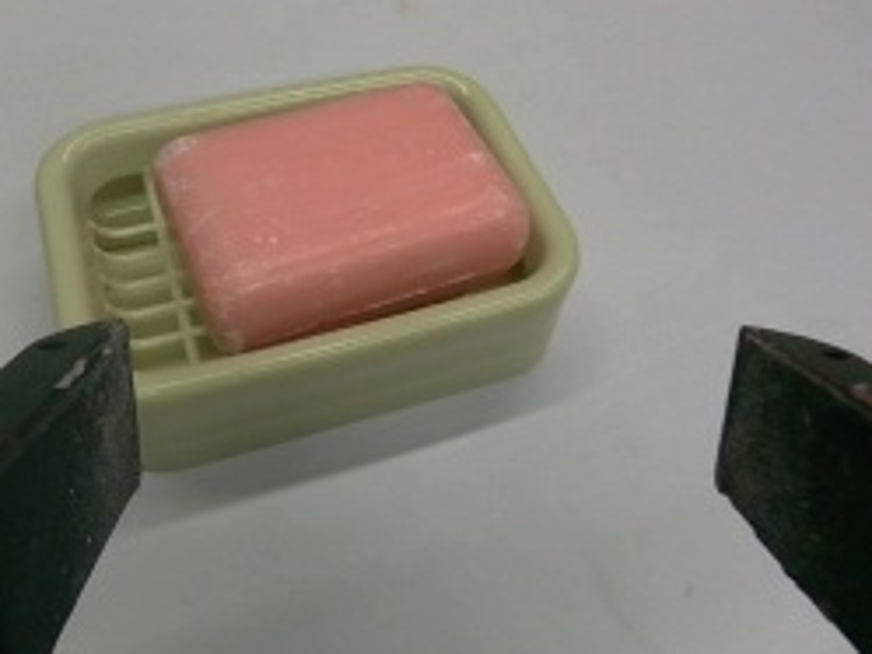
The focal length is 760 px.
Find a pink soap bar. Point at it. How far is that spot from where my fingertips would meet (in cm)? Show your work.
Where the fingertips would meet: pixel (418, 372), depth: about 11.4 cm
Pink soap bar: pixel (344, 215), depth: about 16.8 cm
Ahead = object depth - fingertip depth = 16.8 - 11.4 = 5.4 cm
Right of the fingertips: about -1.2 cm
Down from the fingertips: about -3.1 cm
Distance = sqrt(ahead^2 + right^2 + down^2) = sqrt(5.4^2 + (-1.2)^2 + (-3.1)^2) = 6.3 cm
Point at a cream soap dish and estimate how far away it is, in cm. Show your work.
Position in the image: (513, 313)
Edge pixels: (58, 317), (549, 187)
Apparent size = sqrt((549 - 58)^2 + (317 - 187)^2) = 508 px
Actual size: about 12.1 cm
Distance = focal length * actual size / apparent size = 760 * 12.1 / 508 = 18.1 cm
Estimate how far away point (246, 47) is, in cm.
26.4
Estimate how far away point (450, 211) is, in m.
0.170
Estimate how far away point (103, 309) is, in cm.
17.3
